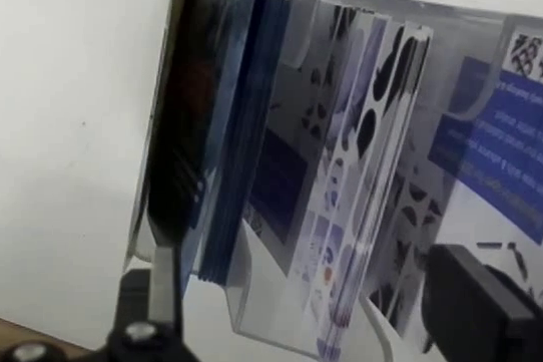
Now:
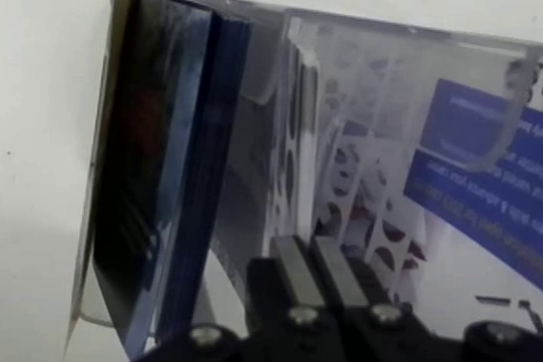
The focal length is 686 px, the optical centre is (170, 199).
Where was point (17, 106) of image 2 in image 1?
[92, 81]
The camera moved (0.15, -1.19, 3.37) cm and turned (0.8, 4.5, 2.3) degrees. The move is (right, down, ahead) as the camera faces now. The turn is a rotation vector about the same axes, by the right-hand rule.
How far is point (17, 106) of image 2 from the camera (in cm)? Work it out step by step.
Same point in image 1: (92, 81)
Lens distortion: small
Corrected for the turn = (92, 81) rotated by (-0.8, -4.5, -2.3) degrees = (33, 94)
Parallax in x = 33 − 17 = 16 px
Pixels from centre = 33 − 170 = -137 px
Depth = (focal length × move right − pixels from centre × move ahead) ÷ parallax = (686 × 0.15 − (-137) × 3.37) ÷ 16 = (102.9 − (-461.69)) ÷ 16 = 564.59 ÷ 16 = 35.3 cm
